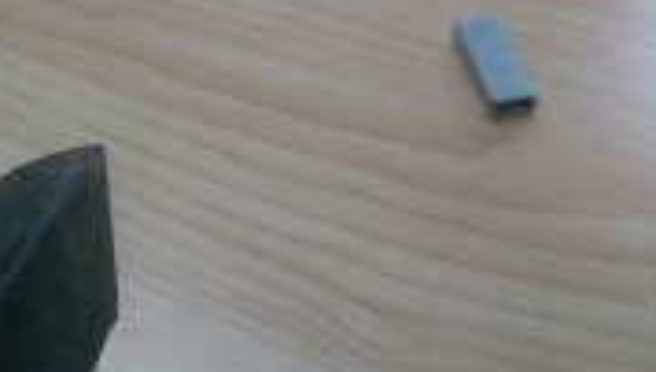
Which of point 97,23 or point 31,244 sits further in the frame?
point 97,23

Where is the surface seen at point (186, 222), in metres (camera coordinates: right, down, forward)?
(-0.036, 0.009, 0.204)

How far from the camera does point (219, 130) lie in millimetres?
224

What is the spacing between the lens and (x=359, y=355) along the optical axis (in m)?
0.178

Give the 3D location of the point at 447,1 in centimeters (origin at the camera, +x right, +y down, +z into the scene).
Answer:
(3.9, -6.0, 25.7)

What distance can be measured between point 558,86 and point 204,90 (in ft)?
0.337

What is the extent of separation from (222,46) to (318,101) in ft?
0.130

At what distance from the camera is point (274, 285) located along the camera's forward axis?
191mm

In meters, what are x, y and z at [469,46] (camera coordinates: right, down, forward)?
(0.041, -0.041, 0.232)

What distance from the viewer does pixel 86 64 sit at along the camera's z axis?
24.4 centimetres

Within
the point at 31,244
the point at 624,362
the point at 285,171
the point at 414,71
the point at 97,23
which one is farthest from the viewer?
the point at 97,23

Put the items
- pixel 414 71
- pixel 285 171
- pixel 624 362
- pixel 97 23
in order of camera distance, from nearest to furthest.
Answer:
pixel 624 362 < pixel 285 171 < pixel 414 71 < pixel 97 23

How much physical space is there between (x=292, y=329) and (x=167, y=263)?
0.036 m

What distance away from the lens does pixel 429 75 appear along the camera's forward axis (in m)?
0.235

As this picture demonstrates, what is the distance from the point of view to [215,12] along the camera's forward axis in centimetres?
25.9

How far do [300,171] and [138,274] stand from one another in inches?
1.95

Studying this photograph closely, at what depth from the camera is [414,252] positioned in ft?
0.640

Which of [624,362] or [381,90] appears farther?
[381,90]

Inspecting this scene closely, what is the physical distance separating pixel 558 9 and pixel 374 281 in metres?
0.118

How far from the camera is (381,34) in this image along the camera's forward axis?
0.248 m

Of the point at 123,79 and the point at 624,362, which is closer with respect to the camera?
the point at 624,362

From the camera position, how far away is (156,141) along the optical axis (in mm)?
223

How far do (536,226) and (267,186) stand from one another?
69mm
